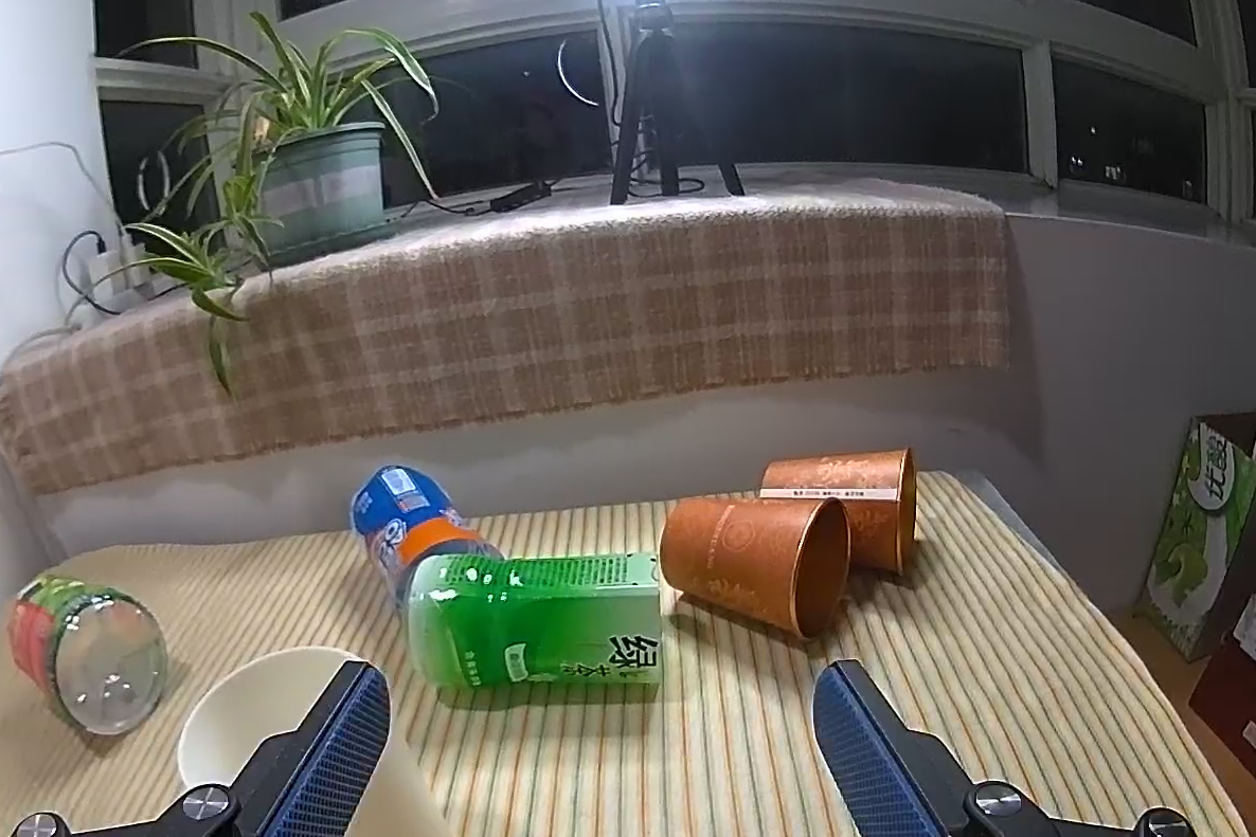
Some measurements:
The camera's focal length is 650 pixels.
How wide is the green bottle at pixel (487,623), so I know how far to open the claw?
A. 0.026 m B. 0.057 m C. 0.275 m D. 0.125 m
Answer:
B. 0.057 m
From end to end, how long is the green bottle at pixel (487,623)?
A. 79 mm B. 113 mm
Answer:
B. 113 mm
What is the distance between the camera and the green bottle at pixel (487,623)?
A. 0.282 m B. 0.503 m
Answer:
A. 0.282 m
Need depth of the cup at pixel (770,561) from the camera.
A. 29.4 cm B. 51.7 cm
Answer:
A. 29.4 cm
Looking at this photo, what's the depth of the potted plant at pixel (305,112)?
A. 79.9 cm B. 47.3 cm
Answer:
B. 47.3 cm
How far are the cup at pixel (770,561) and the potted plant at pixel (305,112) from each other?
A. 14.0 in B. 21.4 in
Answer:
B. 21.4 in
